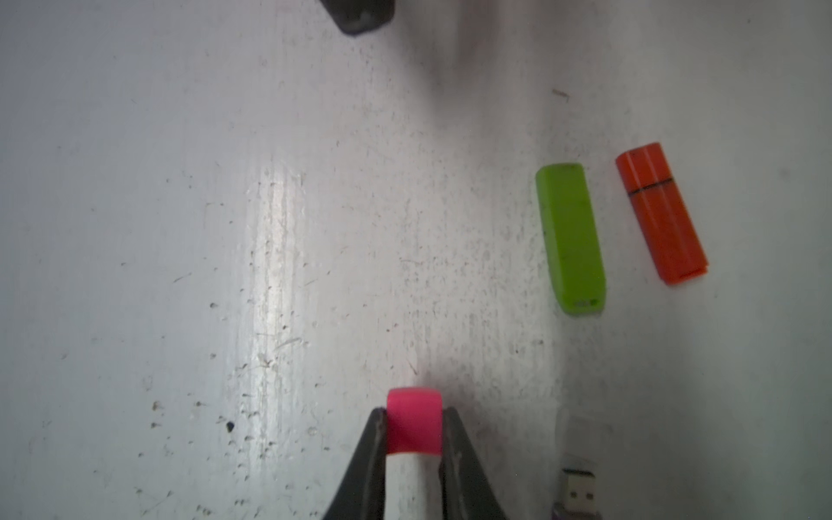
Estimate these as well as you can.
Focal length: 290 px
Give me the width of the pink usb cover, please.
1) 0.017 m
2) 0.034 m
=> 1
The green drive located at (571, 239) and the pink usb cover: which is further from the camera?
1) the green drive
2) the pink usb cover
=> 1
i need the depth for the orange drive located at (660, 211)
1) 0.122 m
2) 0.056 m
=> 1
